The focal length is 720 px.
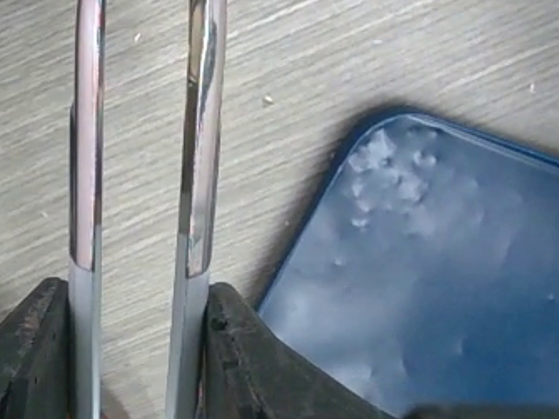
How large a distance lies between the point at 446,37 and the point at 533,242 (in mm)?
100

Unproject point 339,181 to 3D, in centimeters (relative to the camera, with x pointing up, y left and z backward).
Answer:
(1.1, -2.2, -29.3)

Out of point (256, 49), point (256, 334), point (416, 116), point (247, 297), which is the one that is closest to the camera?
point (256, 334)

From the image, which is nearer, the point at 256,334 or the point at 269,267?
the point at 256,334

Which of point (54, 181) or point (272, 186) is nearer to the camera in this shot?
point (54, 181)

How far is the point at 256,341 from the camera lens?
10.6 cm

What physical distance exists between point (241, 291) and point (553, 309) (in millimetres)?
140

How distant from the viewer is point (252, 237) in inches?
11.73

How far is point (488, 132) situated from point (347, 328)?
0.099 metres

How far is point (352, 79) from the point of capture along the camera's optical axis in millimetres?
279

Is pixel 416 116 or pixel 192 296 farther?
pixel 416 116

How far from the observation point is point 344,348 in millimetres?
328

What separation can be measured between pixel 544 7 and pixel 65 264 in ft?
0.676

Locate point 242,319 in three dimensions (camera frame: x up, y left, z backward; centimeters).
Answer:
(-1.8, 0.6, -11.6)

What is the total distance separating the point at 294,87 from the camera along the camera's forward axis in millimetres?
275

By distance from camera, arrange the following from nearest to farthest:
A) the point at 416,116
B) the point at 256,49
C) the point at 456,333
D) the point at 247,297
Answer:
the point at 256,49 → the point at 416,116 → the point at 247,297 → the point at 456,333

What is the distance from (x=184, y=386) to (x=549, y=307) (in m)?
0.254

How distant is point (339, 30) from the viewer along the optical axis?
10.63 inches

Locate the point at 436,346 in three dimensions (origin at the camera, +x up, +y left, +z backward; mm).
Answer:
(-61, -67, -339)

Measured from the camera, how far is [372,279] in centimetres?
31.6

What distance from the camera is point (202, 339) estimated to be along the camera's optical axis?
117 mm

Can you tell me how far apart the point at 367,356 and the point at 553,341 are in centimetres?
8.6

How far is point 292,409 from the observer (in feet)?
0.265
